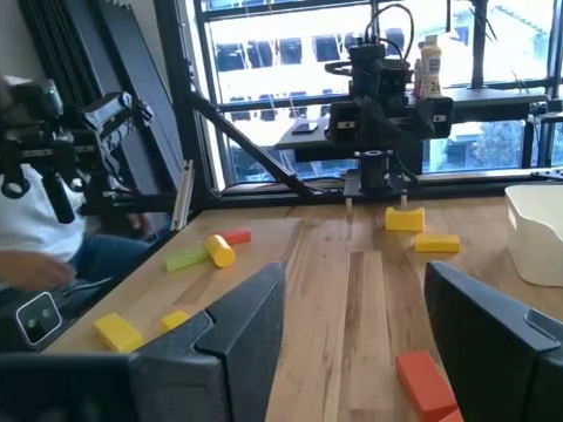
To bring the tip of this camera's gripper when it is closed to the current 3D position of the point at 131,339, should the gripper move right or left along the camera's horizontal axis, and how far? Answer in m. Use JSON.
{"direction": "left", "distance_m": 0.169}

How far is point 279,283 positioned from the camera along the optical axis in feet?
0.307

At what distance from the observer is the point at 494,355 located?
6.7 centimetres

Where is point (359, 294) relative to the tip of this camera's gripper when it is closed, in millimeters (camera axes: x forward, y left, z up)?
(333, -69, -79)

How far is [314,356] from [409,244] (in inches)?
10.60

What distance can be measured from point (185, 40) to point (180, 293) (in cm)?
47.7

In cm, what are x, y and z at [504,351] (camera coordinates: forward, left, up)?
(6.4, -4.0, -2.5)

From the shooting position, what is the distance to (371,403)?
11.39 inches

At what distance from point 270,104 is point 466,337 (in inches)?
150.32

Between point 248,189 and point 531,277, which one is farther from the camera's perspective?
point 248,189

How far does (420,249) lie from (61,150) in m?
0.621

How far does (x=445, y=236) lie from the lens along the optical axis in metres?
0.525

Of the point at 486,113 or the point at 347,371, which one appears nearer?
the point at 347,371

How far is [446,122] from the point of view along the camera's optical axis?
0.546 metres

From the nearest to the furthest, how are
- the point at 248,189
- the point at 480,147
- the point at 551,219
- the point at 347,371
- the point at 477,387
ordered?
the point at 477,387
the point at 347,371
the point at 551,219
the point at 248,189
the point at 480,147

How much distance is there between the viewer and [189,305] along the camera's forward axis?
46.7 cm

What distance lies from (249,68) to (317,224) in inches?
131.18

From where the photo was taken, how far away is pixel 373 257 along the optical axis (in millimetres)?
524

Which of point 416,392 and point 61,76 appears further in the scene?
point 61,76

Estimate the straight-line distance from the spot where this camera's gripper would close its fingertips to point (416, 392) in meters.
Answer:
0.222

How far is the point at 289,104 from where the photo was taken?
3693mm

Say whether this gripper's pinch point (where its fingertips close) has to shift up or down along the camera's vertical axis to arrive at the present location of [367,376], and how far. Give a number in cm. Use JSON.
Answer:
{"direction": "down", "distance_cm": 12.1}

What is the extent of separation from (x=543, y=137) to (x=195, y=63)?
3.467 metres

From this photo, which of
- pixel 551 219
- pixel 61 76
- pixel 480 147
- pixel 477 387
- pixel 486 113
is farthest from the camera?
pixel 480 147

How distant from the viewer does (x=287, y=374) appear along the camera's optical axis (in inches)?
13.10

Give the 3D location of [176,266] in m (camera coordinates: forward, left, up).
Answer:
(0.565, 0.148, -0.080)

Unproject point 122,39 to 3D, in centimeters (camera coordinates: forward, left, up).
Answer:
(274.2, 107.7, 117.6)
